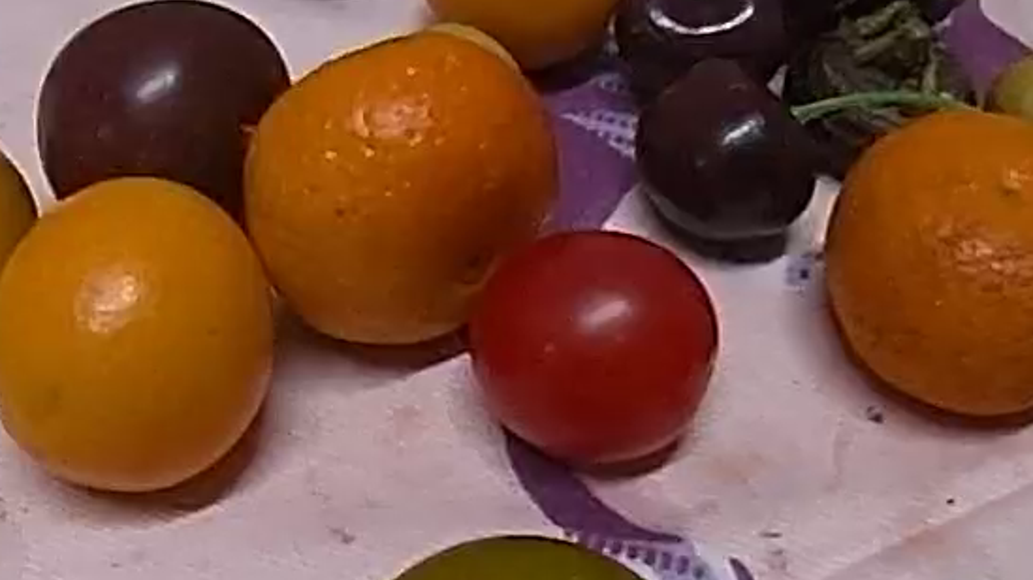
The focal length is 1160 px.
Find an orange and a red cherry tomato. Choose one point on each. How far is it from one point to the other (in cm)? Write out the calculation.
Orange: at (979, 262), depth ≈ 14.0 cm
Red cherry tomato: at (591, 330), depth ≈ 14.0 cm
Gap across the image ≈ 5.1 cm
Depth gap = 14.0 - 14.0 = 0.0 cm
Distance = √(gap across the image² + depth gap²) = √(5.1² + 0.0²) = 5.1 cm
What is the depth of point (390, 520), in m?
0.15
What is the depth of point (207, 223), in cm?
13.8
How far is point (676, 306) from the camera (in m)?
0.14
